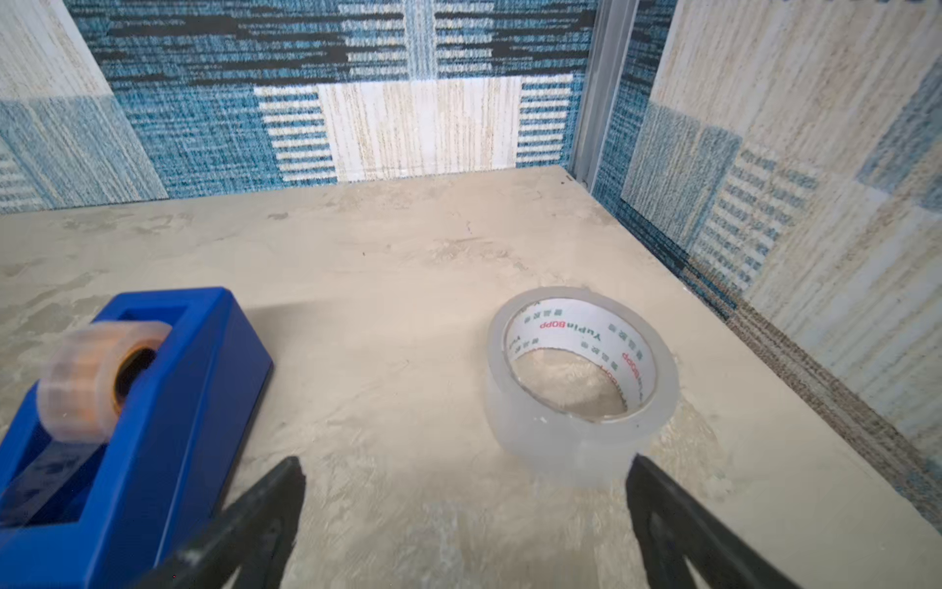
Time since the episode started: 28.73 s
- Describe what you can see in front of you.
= I see a pale, mottled tabletop with a blue tape dispenser on the left and a wide roll of clear tape on the right. Behind and beside the table are panels with a woven-looking blue, white and beige pattern. The dark tips of my gripper show at the bottom of the view.
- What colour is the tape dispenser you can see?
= Blue
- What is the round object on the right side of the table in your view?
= A roll of clear packing tape
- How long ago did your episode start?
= 28.73 s
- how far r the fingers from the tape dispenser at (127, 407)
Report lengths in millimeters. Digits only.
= 140
